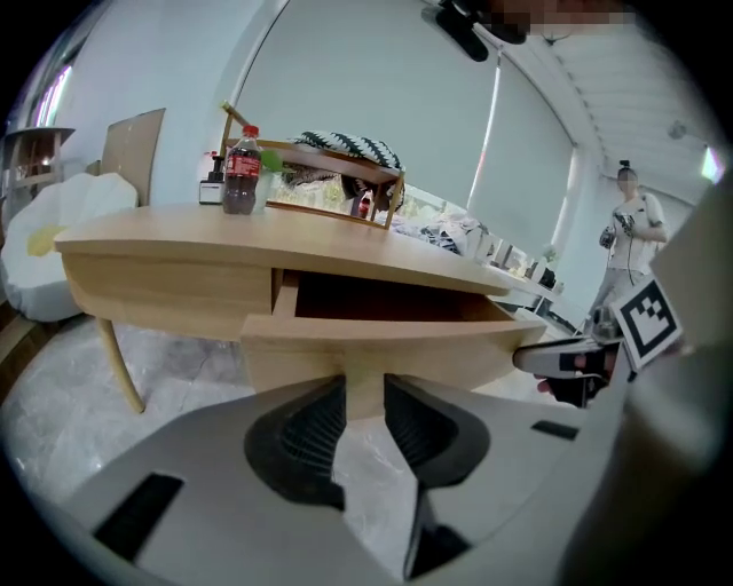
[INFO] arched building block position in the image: arched building block not visible
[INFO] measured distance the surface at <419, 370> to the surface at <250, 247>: 15.7 cm
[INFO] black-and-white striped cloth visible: yep
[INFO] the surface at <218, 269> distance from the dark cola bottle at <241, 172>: 20.2 cm
